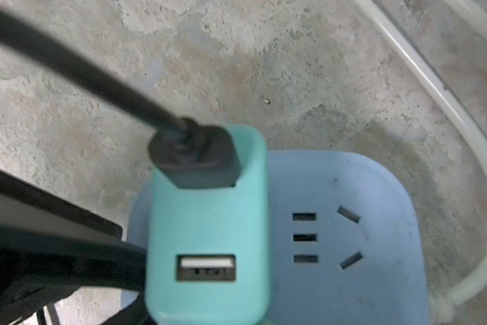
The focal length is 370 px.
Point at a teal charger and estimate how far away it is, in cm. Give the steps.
Position in the image: (209, 226)
Opposite edges: (149, 227), (268, 227)
Apparent size = 268 - 149 = 119 px
Physical size ~ 2.4 cm
Depth = focal length * physical size / apparent size = 370 * 2.4 / 119 = 7.5 cm
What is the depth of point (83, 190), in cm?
15.9
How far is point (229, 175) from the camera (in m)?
0.07
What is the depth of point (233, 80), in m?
0.16
